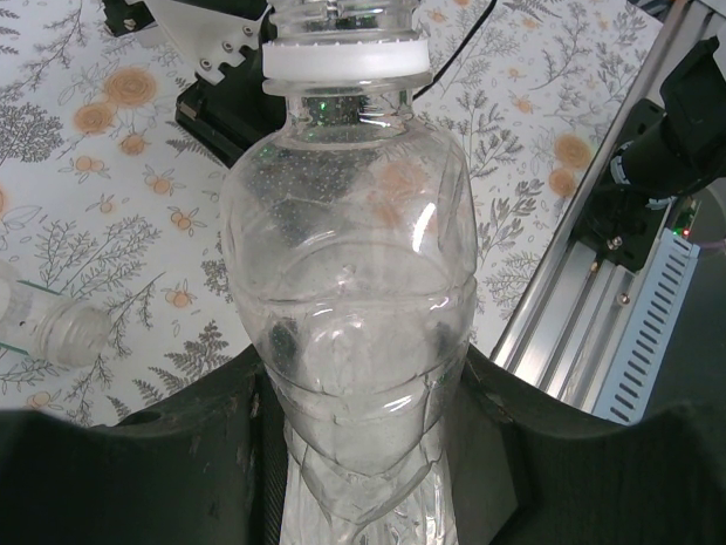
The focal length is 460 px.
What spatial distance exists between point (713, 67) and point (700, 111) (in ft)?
0.10

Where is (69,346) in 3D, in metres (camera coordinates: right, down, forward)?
(-0.172, 0.043, 0.266)

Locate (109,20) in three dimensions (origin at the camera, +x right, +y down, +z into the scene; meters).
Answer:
(-0.138, -0.137, 0.247)

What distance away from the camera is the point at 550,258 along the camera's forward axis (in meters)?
0.41

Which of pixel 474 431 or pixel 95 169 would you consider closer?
pixel 474 431

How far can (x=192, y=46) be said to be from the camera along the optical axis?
0.23 m

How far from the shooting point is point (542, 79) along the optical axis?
0.48 m

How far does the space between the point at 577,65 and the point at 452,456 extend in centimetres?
51.3

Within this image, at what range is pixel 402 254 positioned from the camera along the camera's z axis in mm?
82

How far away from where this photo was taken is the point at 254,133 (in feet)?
0.79

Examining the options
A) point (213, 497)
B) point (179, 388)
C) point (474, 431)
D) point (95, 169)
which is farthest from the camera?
point (95, 169)

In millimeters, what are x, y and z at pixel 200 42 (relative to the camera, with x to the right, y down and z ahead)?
(-81, -114, 226)

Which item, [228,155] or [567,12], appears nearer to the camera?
[228,155]

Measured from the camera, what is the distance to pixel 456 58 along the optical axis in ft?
1.52

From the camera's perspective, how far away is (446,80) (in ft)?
1.48

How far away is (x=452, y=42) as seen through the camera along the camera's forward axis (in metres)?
0.47

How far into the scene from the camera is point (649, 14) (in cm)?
60.6

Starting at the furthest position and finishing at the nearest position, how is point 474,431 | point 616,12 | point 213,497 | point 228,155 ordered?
1. point 616,12
2. point 228,155
3. point 474,431
4. point 213,497

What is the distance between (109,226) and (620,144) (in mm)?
470

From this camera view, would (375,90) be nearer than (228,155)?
Yes

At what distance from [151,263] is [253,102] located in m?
0.16

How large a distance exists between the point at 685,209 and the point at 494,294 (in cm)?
24.0

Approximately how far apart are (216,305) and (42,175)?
0.17 metres
